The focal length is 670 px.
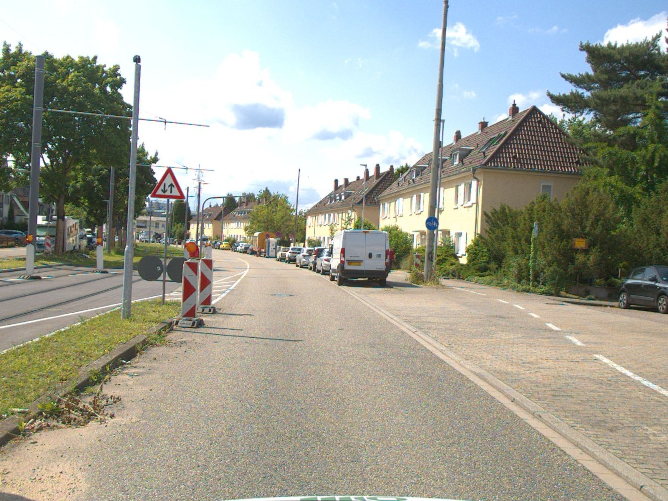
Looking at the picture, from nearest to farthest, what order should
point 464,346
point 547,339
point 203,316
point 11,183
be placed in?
1. point 464,346
2. point 547,339
3. point 203,316
4. point 11,183

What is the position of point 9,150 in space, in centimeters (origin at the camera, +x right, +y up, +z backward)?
(-1915, 559, -3928)

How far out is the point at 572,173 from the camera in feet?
128

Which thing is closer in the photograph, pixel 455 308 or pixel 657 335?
pixel 657 335

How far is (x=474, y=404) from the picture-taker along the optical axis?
22.4ft

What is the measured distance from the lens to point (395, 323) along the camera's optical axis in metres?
14.3

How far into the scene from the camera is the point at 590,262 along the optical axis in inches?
1090

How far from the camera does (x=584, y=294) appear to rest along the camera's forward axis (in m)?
28.4

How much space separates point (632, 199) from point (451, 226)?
45.7 feet

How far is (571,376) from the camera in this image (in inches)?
331

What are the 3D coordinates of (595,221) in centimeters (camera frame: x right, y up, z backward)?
(1068, 113, -2781)

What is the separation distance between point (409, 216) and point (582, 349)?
1729 inches

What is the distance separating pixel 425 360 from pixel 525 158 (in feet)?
106

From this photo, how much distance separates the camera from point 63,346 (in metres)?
8.85

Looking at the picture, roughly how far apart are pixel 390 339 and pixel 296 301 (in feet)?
25.9

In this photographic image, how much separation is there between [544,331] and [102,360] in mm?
9177

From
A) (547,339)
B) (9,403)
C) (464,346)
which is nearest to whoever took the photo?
(9,403)

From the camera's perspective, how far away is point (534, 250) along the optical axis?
31660 mm

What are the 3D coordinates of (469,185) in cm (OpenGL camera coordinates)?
(834, 382, -4163)

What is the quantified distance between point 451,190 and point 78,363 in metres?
38.3

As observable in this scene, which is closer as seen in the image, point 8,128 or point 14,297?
point 14,297

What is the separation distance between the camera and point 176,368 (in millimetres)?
8391

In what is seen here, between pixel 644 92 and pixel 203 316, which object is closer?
pixel 203 316
